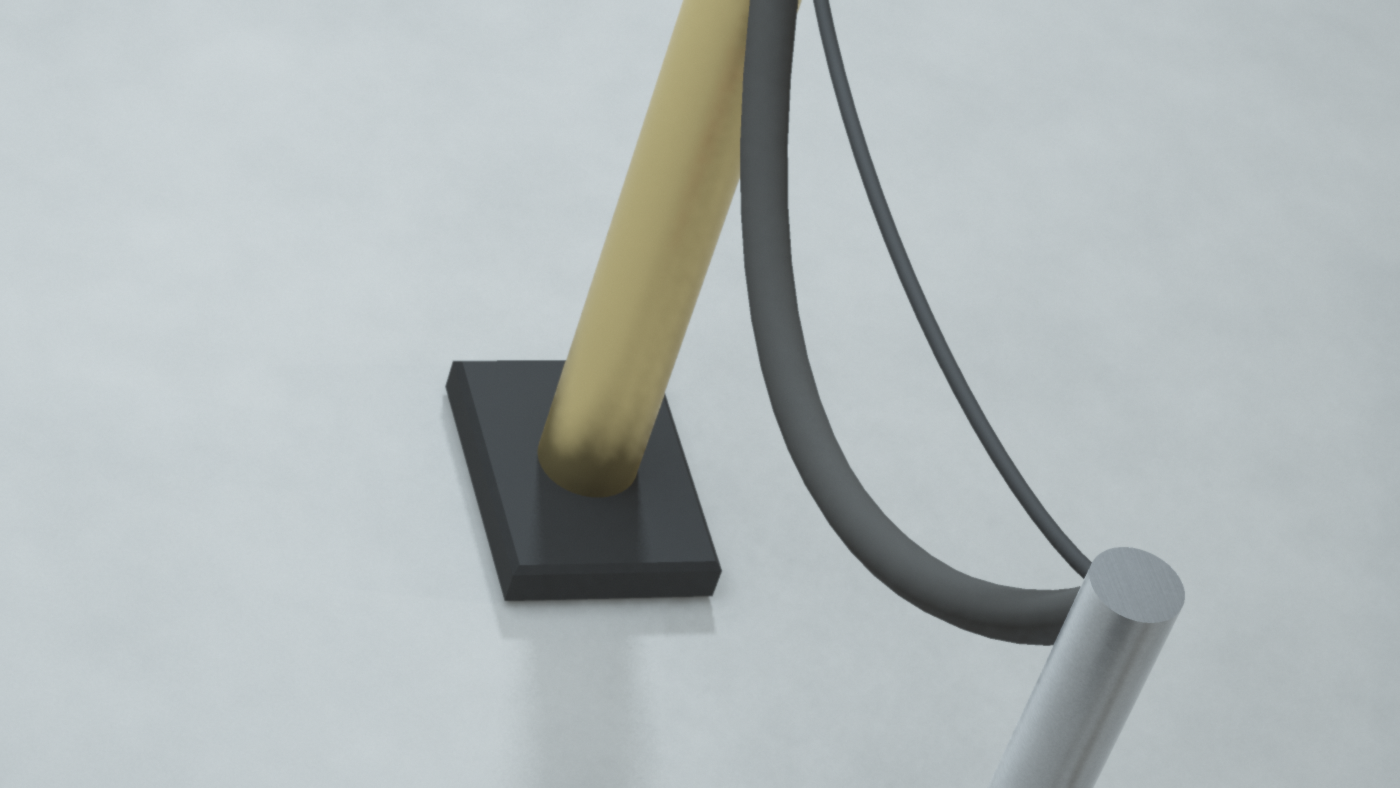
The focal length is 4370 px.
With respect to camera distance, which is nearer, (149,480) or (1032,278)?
(149,480)

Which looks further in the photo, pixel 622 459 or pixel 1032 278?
pixel 1032 278

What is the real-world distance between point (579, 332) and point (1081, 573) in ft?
1.001

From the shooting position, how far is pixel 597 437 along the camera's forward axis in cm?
122.4

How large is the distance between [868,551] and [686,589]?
0.208 metres

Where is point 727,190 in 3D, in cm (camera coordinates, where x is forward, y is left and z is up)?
(116.3, -0.7, 5.4)

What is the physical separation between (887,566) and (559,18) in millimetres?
425

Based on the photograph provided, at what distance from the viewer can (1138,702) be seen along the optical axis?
1259mm

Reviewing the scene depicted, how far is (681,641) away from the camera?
1.231 metres

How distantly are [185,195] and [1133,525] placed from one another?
30.1 cm

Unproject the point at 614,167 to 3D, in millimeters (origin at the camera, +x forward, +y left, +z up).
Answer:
(1364, 27, 71)

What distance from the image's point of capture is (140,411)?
4.071 feet

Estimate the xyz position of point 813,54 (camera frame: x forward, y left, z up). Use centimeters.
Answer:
(142.7, -3.7, 11.1)

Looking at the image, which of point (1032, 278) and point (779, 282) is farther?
point (1032, 278)

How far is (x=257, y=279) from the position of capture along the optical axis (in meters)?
1.290

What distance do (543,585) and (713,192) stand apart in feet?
0.434

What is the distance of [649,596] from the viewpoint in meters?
1.237

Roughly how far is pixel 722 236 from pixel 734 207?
15mm

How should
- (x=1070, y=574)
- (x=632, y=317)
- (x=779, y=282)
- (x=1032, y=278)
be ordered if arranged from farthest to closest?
1. (x=1032, y=278)
2. (x=1070, y=574)
3. (x=632, y=317)
4. (x=779, y=282)

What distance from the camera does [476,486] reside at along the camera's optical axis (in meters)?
1.247

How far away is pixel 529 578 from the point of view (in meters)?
1.217

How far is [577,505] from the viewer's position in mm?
1237

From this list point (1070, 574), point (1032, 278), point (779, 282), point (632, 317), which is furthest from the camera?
point (1032, 278)
